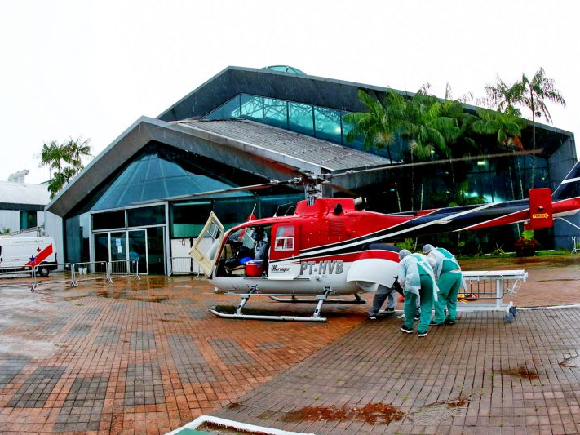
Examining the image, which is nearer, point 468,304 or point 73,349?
point 73,349

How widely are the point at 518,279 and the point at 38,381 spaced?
8037 millimetres

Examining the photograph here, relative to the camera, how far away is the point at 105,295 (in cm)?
1511

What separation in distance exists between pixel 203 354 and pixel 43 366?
2.24 m

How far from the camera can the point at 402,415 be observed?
14.7 ft

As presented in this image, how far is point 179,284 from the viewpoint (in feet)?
58.9

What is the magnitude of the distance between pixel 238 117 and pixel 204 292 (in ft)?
54.9

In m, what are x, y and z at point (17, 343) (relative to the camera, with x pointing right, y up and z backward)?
(-4.69, -2.16, -7.75)

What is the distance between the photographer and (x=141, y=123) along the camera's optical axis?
22.8m

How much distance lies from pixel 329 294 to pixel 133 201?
664 inches

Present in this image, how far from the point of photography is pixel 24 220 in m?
50.3

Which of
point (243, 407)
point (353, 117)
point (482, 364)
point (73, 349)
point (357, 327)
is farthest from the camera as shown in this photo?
point (353, 117)

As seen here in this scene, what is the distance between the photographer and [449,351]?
668 centimetres

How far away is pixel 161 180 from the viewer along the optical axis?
22843mm

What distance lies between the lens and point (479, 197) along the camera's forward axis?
24.0 metres

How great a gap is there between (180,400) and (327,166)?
13.9 metres

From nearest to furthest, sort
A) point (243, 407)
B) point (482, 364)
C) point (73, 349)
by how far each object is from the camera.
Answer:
point (243, 407) → point (482, 364) → point (73, 349)

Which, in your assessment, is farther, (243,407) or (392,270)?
(392,270)

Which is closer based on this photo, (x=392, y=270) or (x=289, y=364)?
(x=289, y=364)

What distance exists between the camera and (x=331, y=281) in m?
9.65

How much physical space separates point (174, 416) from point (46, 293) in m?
13.5

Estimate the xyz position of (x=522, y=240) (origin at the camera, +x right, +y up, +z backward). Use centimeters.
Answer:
(1179, -116, -2309)

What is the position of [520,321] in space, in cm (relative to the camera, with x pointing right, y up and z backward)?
(424, -190, -837)
